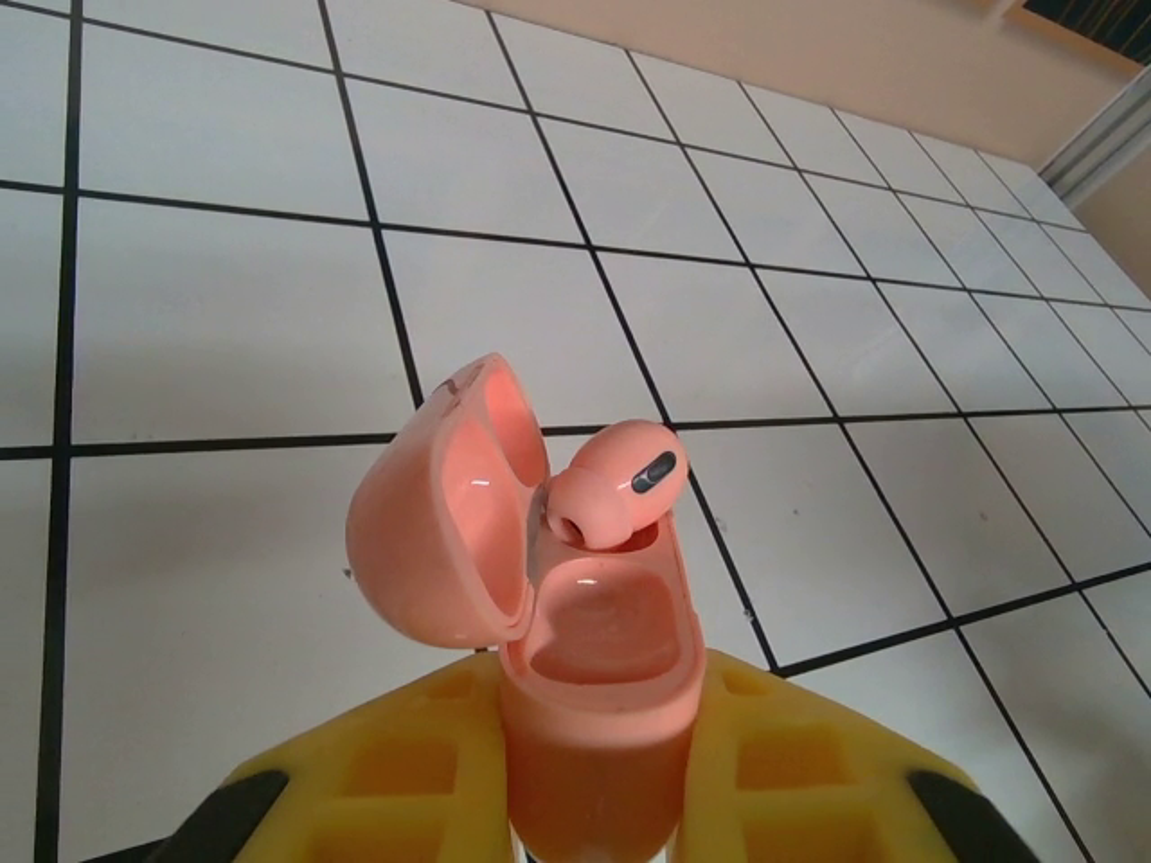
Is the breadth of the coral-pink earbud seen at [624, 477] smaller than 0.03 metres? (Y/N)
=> Y
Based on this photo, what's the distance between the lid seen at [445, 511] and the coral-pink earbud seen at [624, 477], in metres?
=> 0.038 metres
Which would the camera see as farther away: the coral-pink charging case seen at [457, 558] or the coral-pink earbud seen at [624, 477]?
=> the coral-pink earbud
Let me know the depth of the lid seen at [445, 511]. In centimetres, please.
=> 6.3 centimetres
